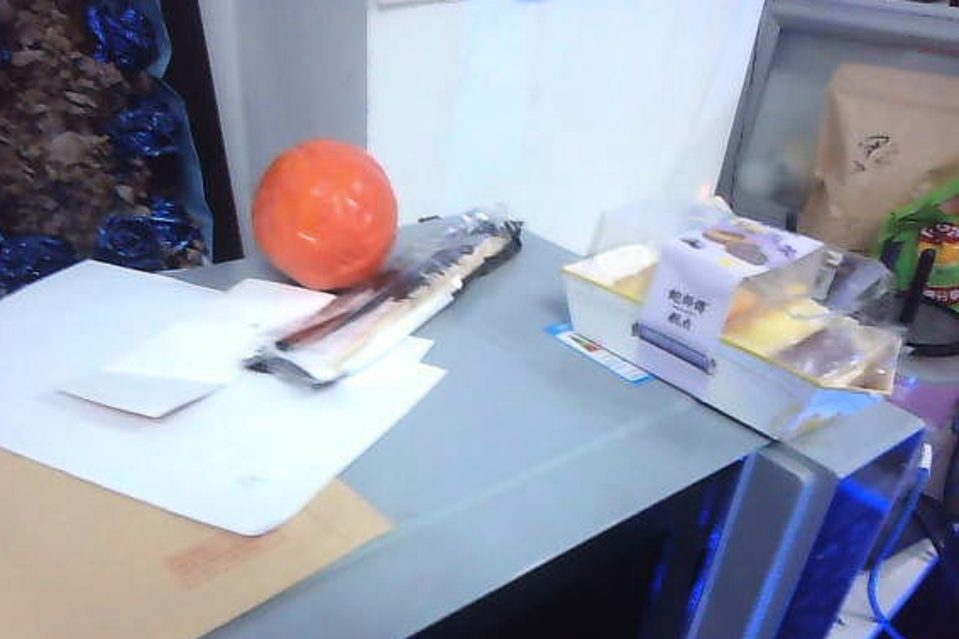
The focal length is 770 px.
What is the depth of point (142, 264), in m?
0.56
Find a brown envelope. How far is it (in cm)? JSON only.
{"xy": [36, 587], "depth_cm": 23.0}
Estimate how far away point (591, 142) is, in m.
0.80
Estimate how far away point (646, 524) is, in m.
0.29
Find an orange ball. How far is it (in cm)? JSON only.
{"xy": [325, 215], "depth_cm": 37.0}
